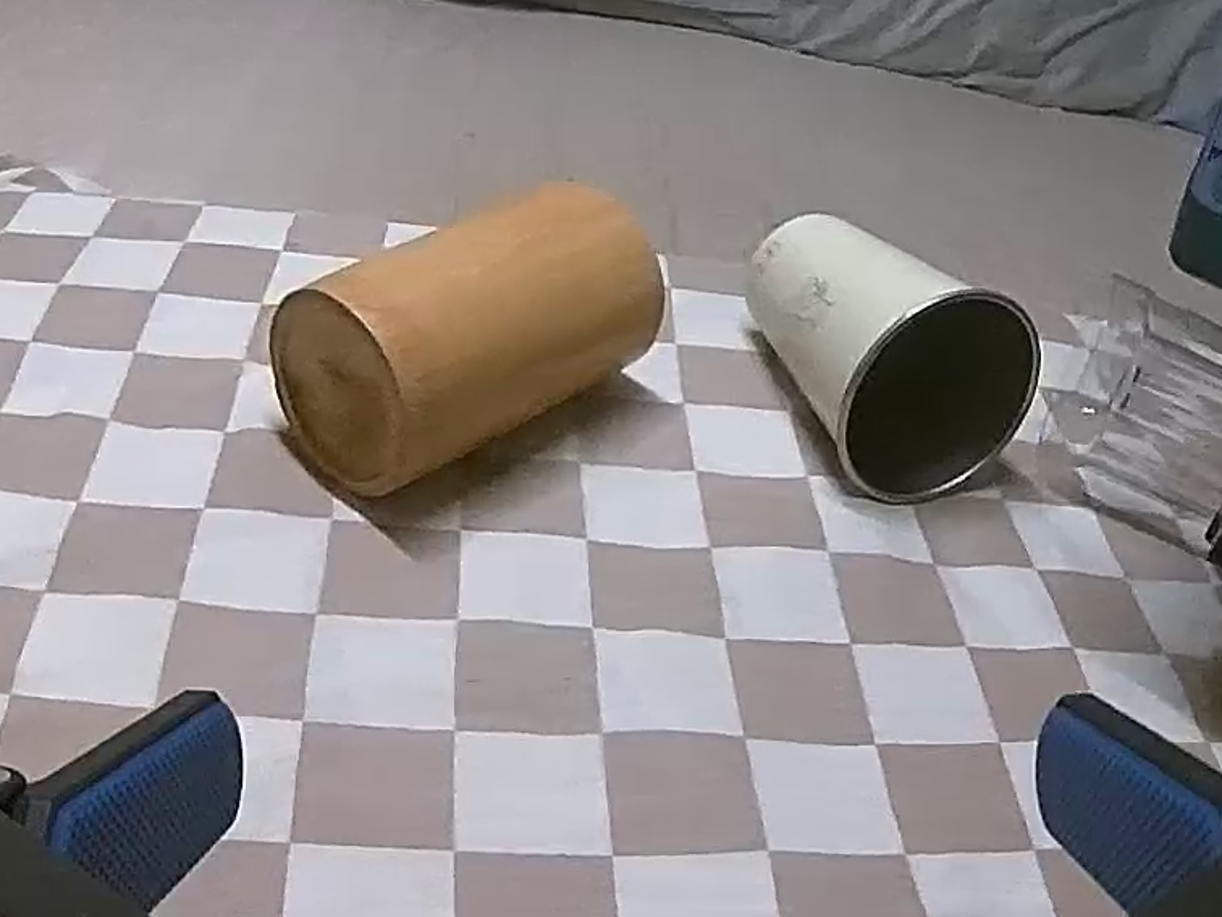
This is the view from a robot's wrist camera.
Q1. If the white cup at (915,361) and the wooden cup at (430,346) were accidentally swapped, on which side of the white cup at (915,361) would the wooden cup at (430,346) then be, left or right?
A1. Right

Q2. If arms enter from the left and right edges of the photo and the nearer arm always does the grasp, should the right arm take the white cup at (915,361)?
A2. Yes

